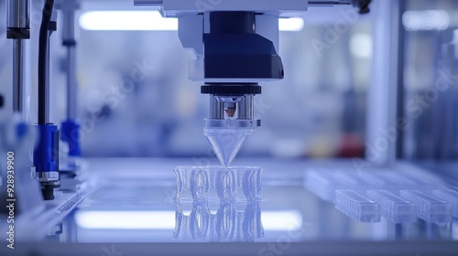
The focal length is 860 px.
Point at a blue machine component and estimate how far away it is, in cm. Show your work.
Position in the image: (47, 149)
Opposite edges: (45, 172), (49, 124)
Size in the image = √((49 - 45)² + (172 - 124)²) = 48 px
True size ≈ 3.3 cm
Distance from the camera = focal length · true size / size in the image = 860 · 3.3 / 48 = 59.1 cm
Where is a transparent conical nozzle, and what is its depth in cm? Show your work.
Position in the image: (226, 142)
Opposite edges: (212, 146), (252, 133)
Size in the image = √((252 - 212)² + (146 - 133)²) = 42 px
True size ≈ 3.1 cm
Distance from the camera = focal length · true size / size in the image = 860 · 3.1 / 42 = 63.5 cm
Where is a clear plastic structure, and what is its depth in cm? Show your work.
Position in the image: (218, 183)
Opposite edges: (177, 183), (261, 184)
Size in the image = √((261 - 177)² + (184 - 183)²) = 84 px
True size ≈ 6.2 cm
Distance from the camera = focal length · true size / size in the image = 860 · 6.2 / 84 = 63.5 cm
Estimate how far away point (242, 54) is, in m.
0.566
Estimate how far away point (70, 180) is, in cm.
68.2
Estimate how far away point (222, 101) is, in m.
0.593
